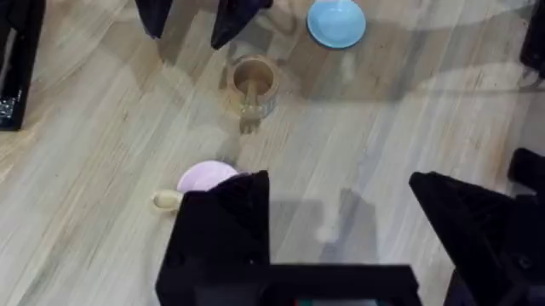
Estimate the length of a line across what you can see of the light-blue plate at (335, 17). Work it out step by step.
Actual span ≈ 7.8 cm
Opposite edges: (307, 24), (365, 24)
Span in pixels = 365 - 307 = 58 px
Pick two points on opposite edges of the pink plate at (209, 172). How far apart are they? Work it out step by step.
Actual span ≈ 6.3 cm
Opposite edges: (177, 189), (227, 164)
Span in pixels = √((227 - 177)² + (189 - 164)²) = 56 px
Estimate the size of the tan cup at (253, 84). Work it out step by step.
Actual span ≈ 7.3 cm
Opposite edges: (253, 55), (253, 118)
Span in pixels = 118 - 55 = 63 px
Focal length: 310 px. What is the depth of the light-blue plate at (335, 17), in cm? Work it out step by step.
Depth = focal length · actual span / span in pixels = 310 · 7.8 / 58 = 41.7 cm
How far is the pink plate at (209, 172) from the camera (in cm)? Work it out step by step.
Depth = focal length · actual span / span in pixels = 310 · 6.3 / 56 = 34.9 cm
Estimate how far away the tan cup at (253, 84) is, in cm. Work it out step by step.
Depth = focal length · actual span / span in pixels = 310 · 7.3 / 63 = 35.9 cm
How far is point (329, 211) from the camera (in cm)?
36.9
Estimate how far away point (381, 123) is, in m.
0.399
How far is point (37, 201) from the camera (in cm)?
35.1
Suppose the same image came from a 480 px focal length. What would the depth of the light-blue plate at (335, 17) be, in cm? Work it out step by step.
Depth = focal length · actual span / span in pixels = 480 · 7.8 / 58 = 64.6 cm
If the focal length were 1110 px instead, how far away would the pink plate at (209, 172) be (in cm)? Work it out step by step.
Depth = focal length · actual span / span in pixels = 1110 · 6.3 / 56 = 124.9 cm
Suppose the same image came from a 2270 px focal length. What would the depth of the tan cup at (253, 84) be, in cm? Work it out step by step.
Depth = focal length · actual span / span in pixels = 2270 · 7.3 / 63 = 263.0 cm
